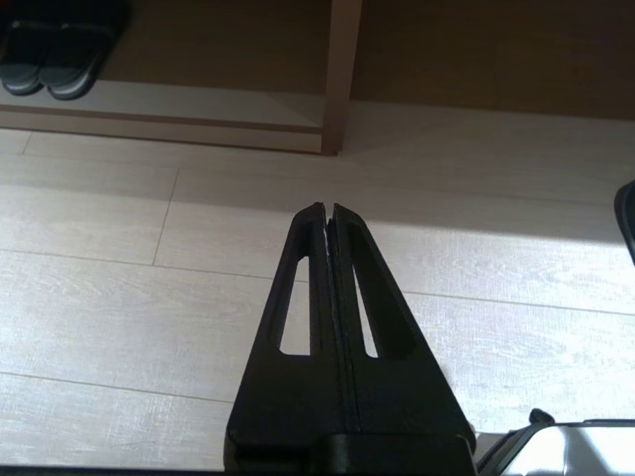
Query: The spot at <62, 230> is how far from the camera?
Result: Roughly 766 mm
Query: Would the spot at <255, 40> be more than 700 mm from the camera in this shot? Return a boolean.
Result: True
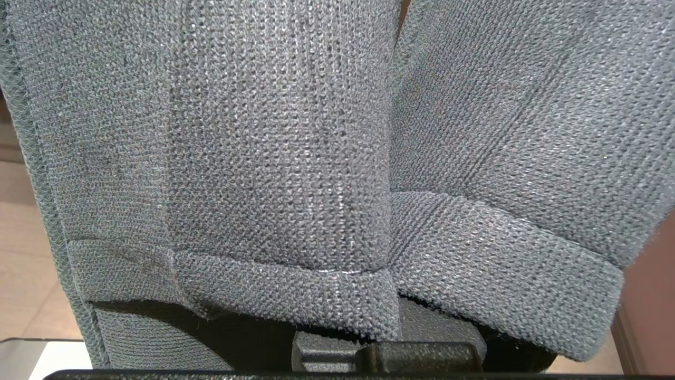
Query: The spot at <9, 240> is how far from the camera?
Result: Roughly 796 mm
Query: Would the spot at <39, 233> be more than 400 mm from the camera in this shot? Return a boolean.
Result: True
